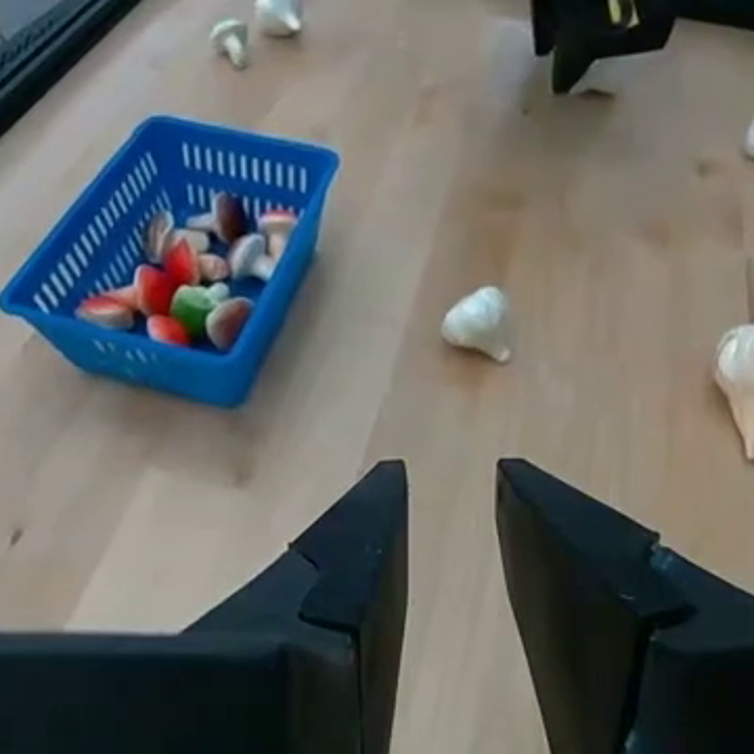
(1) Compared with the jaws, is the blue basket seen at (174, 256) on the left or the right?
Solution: Left!
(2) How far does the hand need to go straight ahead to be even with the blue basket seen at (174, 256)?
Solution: About 26 centimetres, forward only.
